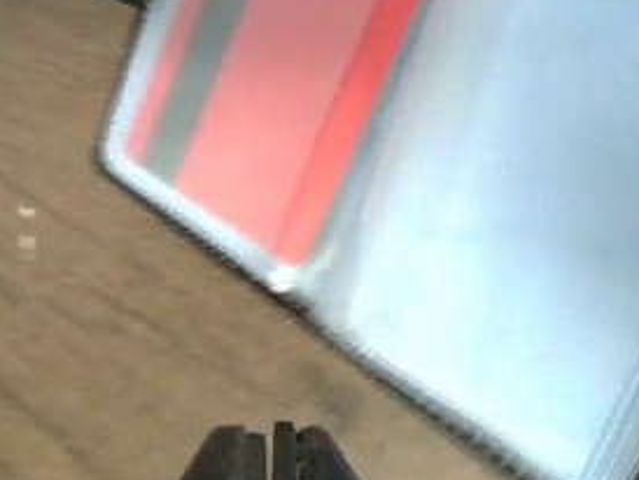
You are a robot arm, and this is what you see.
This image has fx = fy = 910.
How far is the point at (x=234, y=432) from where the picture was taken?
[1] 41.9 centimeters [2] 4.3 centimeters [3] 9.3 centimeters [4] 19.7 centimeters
3

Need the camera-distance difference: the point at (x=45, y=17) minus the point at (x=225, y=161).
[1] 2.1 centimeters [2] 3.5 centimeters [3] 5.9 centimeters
3

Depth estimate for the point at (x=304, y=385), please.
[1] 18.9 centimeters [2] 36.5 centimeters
1

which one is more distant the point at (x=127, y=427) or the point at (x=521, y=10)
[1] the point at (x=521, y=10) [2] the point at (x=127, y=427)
2

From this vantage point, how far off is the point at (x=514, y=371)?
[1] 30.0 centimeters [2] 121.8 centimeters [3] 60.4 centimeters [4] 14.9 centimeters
4

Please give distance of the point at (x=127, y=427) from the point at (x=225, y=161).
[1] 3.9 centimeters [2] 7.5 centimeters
2

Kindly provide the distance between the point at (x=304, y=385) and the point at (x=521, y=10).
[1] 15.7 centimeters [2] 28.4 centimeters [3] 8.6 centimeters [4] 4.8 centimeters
3

